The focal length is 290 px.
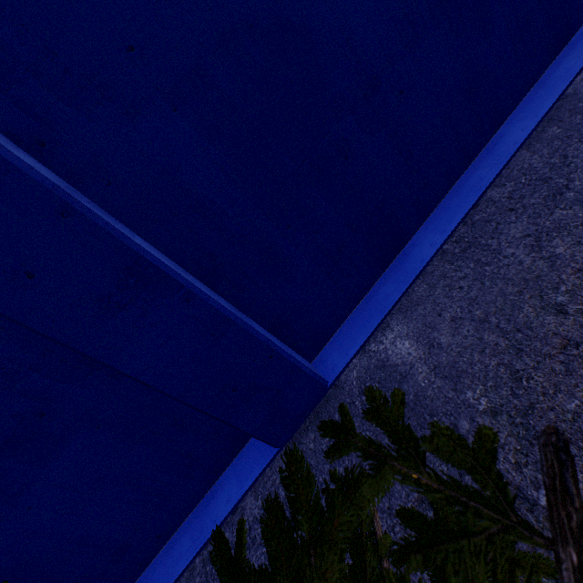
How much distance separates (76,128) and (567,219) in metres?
4.42

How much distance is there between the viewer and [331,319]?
3.86 metres

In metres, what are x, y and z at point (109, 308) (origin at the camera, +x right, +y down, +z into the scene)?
(-1.45, 0.13, 2.32)

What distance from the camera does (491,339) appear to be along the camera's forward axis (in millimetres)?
2590

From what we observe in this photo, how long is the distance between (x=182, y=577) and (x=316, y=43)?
5.92 metres

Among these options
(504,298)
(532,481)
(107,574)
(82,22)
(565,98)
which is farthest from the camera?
(565,98)

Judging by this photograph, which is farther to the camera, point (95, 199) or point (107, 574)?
point (107, 574)

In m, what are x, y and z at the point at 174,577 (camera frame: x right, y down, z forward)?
(-1.34, 3.27, 3.33)

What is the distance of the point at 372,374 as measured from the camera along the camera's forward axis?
322 centimetres

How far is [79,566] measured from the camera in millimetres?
3332

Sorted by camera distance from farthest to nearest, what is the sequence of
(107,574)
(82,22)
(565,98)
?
(565,98)
(107,574)
(82,22)

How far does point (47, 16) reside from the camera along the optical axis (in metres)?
2.12

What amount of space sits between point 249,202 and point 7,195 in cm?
184

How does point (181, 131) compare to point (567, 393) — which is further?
point (181, 131)

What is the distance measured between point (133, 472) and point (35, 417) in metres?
1.19

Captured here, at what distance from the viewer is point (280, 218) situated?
322 cm

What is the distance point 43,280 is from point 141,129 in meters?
1.46

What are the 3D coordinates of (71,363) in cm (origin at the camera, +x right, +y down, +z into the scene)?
(-208, 68, 276)

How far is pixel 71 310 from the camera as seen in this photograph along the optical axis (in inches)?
87.4

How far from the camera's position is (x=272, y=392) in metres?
3.17

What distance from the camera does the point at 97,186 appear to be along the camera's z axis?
249 cm

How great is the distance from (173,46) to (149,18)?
22 centimetres

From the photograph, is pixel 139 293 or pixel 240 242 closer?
pixel 139 293
